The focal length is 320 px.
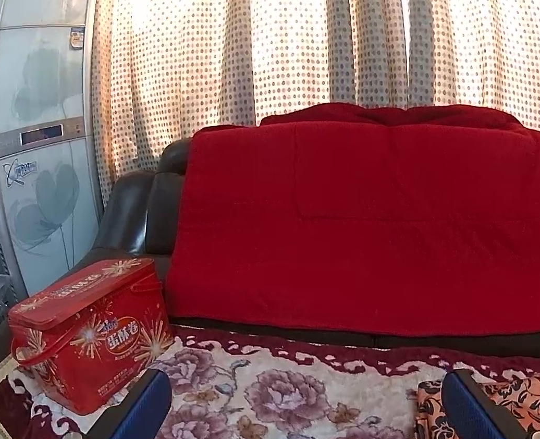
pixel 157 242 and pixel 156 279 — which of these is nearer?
pixel 156 279

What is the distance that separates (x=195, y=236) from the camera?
77.0cm

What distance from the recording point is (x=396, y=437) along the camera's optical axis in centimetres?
34.8

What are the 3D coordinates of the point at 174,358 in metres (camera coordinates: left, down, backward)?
(0.192, 0.263, -0.565)

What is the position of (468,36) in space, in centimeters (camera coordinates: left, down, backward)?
(-57.3, -60.5, -73.1)

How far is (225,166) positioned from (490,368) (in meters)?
0.74

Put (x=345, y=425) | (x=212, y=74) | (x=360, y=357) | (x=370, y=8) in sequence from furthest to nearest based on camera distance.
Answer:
1. (x=212, y=74)
2. (x=370, y=8)
3. (x=360, y=357)
4. (x=345, y=425)

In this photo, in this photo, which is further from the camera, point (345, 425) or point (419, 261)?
point (419, 261)

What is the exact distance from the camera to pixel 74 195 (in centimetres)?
104.0

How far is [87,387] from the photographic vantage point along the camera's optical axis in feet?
1.38

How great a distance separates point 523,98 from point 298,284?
890 mm

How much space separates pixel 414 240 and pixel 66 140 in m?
1.16

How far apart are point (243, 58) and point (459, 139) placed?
0.81 m

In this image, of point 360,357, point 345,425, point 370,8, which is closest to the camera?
point 345,425

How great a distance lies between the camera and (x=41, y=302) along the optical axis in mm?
472

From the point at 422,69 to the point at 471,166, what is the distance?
42.2 centimetres

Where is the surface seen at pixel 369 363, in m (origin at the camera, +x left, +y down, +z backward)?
(-0.179, 0.258, -0.519)

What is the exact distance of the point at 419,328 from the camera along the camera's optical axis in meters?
0.56

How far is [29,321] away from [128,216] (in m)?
0.60

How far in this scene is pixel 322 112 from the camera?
0.84 m

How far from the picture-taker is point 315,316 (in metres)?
0.62

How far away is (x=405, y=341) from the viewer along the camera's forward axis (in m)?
0.57
